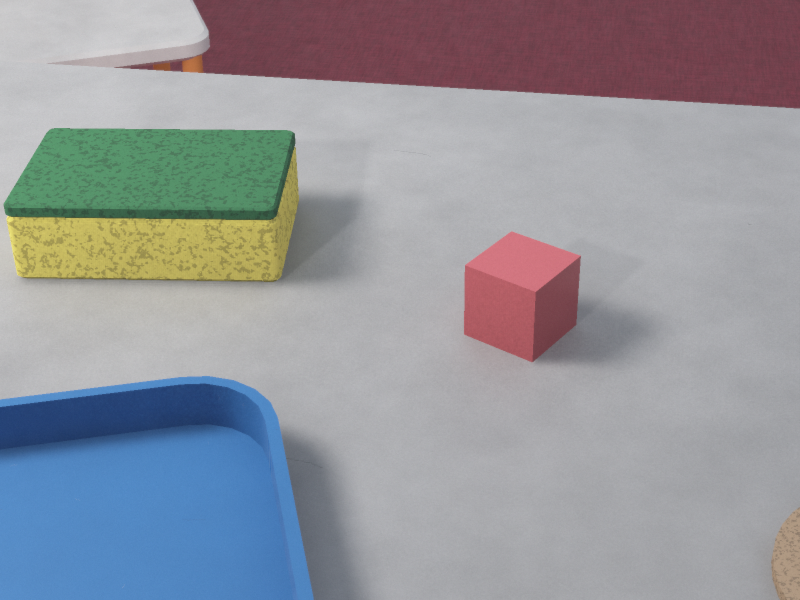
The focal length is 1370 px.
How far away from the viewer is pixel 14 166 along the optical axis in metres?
0.681

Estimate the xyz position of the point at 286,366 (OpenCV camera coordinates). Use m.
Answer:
(-0.044, 0.026, 0.534)

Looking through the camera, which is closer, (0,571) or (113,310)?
(0,571)

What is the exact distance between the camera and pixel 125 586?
16.96 inches

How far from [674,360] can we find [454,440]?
3.91 inches

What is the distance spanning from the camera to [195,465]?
1.575 feet

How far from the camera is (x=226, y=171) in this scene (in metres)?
0.593

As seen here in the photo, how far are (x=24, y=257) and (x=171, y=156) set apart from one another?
3.05 inches

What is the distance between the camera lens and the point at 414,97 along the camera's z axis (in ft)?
2.435

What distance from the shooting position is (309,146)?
0.695 metres

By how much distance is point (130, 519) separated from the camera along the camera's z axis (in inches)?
17.99

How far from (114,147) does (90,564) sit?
9.22 inches

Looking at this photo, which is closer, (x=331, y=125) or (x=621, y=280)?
(x=621, y=280)

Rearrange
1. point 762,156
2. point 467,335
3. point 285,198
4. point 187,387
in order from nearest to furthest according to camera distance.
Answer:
point 187,387
point 467,335
point 285,198
point 762,156

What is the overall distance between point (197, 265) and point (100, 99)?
0.205 meters

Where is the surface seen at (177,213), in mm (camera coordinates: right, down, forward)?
(-92, -36, 568)

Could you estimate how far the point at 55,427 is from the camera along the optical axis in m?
0.489
